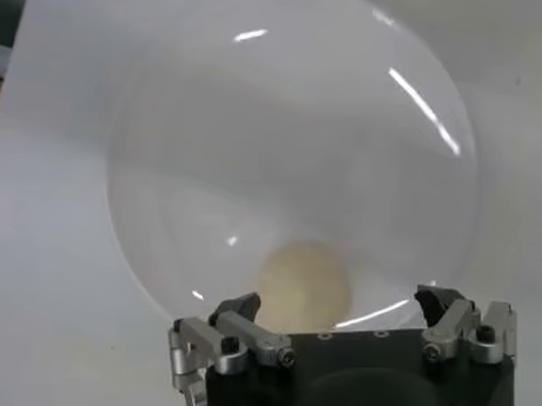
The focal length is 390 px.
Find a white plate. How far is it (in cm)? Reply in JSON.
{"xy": [293, 134], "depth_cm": 34.9}
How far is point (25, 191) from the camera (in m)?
0.324
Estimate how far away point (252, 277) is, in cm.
34.6
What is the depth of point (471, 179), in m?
0.369
